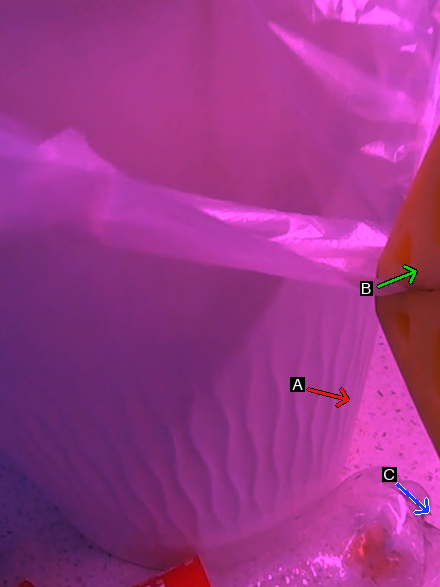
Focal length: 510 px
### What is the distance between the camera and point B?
7.4 cm

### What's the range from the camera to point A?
23.3 cm

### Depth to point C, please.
27.8 cm

